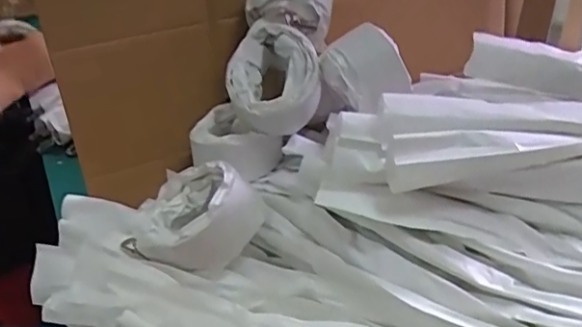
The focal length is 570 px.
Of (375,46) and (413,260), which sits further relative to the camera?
(375,46)

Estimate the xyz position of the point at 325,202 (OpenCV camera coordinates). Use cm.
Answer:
(2.6, 3.0, 43.9)

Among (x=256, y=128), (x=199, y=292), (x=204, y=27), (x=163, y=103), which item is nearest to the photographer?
(x=199, y=292)

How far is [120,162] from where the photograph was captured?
3.602 feet

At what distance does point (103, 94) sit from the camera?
30.40 inches

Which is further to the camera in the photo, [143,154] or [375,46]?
[143,154]

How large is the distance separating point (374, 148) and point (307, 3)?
0.175 metres

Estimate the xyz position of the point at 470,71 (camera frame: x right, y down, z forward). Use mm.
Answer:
(155, -79, 489)

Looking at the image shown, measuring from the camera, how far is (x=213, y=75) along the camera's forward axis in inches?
32.51

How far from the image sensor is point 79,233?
55.9cm

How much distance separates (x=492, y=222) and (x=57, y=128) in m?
0.640

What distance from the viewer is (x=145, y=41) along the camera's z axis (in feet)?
1.990

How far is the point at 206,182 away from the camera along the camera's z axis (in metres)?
0.508

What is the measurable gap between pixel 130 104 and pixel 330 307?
1.700 feet

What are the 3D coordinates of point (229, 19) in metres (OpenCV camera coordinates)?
(-0.066, -0.155, 0.609)

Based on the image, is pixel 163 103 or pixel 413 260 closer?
pixel 413 260

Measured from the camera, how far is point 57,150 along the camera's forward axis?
825 mm

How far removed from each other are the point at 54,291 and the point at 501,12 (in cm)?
64.4

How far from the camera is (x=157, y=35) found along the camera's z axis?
0.607 m

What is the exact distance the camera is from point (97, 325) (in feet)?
1.590

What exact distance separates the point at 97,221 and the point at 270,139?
199mm

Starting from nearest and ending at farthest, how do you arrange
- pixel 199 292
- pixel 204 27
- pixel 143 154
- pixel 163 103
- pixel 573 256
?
pixel 573 256, pixel 199 292, pixel 204 27, pixel 163 103, pixel 143 154

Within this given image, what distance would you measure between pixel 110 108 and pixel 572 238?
25.28 inches
